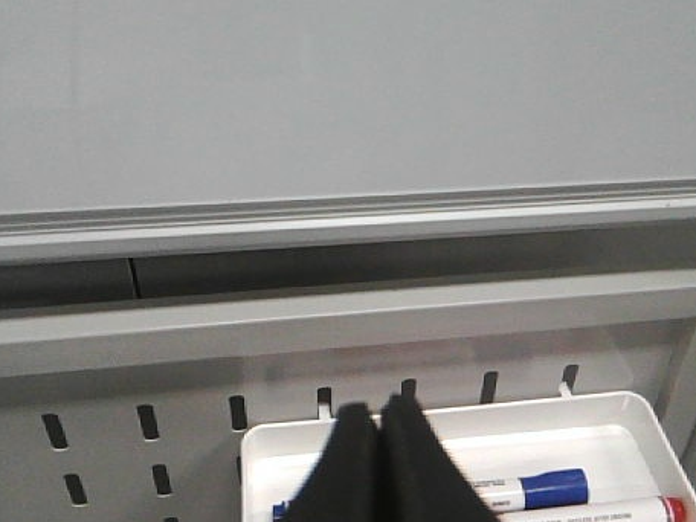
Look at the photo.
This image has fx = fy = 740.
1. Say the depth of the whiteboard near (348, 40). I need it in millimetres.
251
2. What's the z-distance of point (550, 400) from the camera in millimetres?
359
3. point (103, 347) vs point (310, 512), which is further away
point (103, 347)
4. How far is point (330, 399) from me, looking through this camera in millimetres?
354
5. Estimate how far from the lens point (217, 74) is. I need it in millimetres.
254
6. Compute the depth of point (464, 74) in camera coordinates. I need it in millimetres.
263
